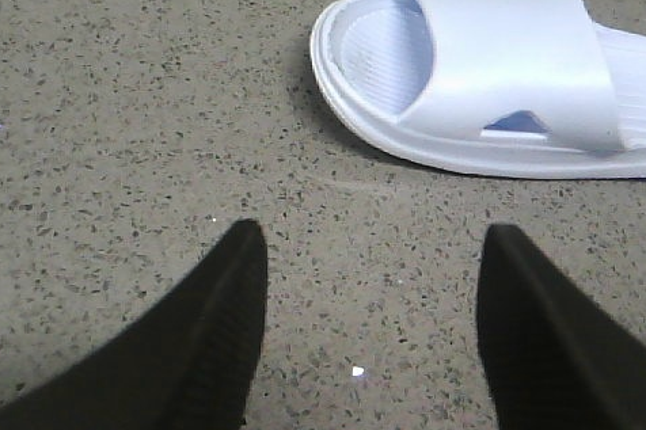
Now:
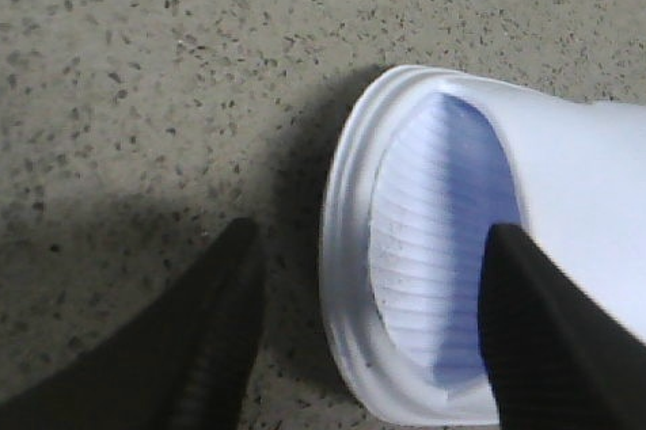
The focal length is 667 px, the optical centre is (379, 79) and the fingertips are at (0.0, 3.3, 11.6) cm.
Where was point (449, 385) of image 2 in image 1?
[400, 113]
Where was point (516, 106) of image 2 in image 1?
out of view
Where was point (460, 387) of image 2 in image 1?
[404, 111]
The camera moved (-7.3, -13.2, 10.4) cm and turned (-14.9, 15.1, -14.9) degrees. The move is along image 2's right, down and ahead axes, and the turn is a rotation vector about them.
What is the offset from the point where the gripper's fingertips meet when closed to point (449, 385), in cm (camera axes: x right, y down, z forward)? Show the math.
Match in image 1: (400, 113)
Lens distortion: small
Without the rotation = (400, 113) rotated by (14.9, -15.1, 14.9) degrees = (234, -82)
Parallax in y = -82 - 385 = -467 px
Pixels from centre = -82 - 79 = -161 px
Depth = (focal length × move down - pixels from centre × move ahead) / parallax = (667 × (-13.2) - (-161) × 10.4) / (-467) = (-8804.4 - (-1674.4)) / (-467) = -7130 / (-467) = 15.3 cm
Right of the camera = (x - centre x) × depth / focal length = (449 - 379) × 15.3 / 667 = 1.6 cm
Down from the camera = (y - centre y) × depth / focal length = (385 - 79) × 15.3 / 667 = 7.0 cm
From the fingertips = (right, down, depth) - fingertips = (1.6, 7.0, 15.3) - (0.0, 3.3, 11.6) = (1.6, 3.7, 3.7) cm
Between the fingers? no
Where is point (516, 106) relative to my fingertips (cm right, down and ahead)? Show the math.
Match in image 1: out of view, so can't triangulate
Depth by eye ≈ 19.0 cm
Right of the camera = (x - centre x) × depth / focal length = (516 - 379) × 19.0 / 667 = 3.9 cm
Down from the camera = (y - centre y) × depth / focal length = (106 - 79) × 19.0 / 667 = 0.8 cm
From the fingertips = (right, down, depth) - fingertips = (3.9, 0.8, 19.0) - (0.0, 3.3, 11.6) = (3.9, -2.5, 7.4) cm
Between the fingers? no
